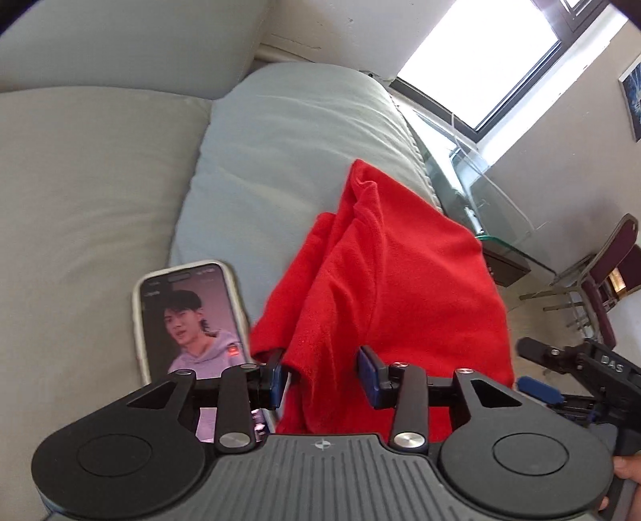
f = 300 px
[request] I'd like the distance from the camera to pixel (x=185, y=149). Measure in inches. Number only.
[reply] 13.0
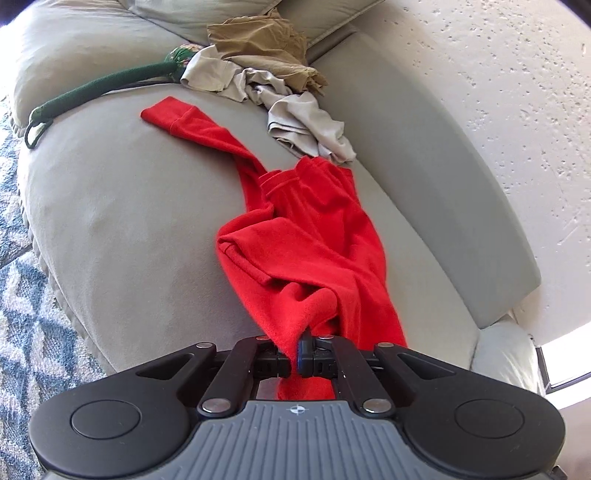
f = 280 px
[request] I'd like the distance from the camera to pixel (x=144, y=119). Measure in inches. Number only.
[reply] 9.9
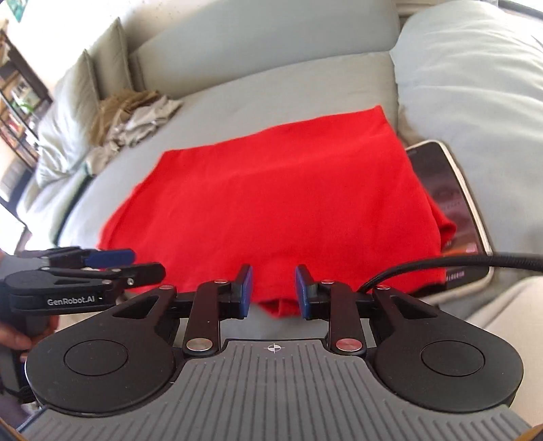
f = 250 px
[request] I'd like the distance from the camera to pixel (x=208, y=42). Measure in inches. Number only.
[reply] 23.6
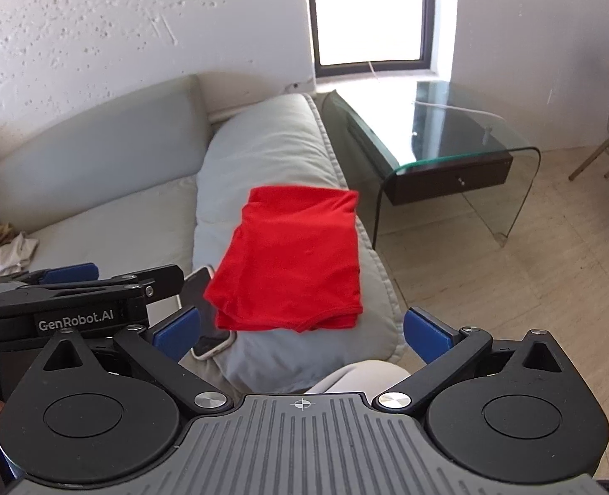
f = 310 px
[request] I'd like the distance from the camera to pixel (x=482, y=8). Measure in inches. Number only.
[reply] 28.4
